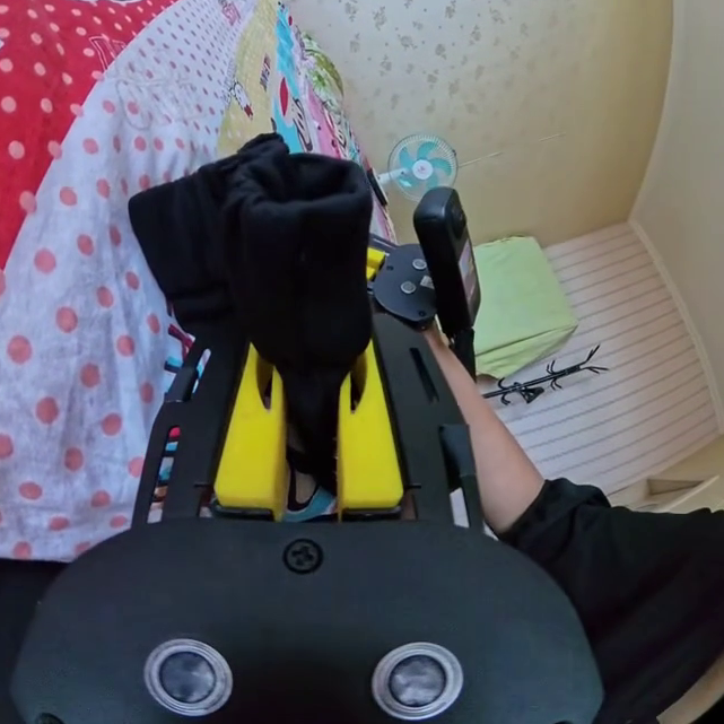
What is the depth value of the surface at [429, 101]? Roughly 1299 mm.
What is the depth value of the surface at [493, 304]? Roughly 2267 mm.
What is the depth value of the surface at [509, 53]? Roughly 1048 mm.
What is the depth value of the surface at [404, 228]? Roughly 2016 mm.
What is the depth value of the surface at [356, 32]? Roughly 924 mm.
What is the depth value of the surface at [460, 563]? Roughly 52 mm.
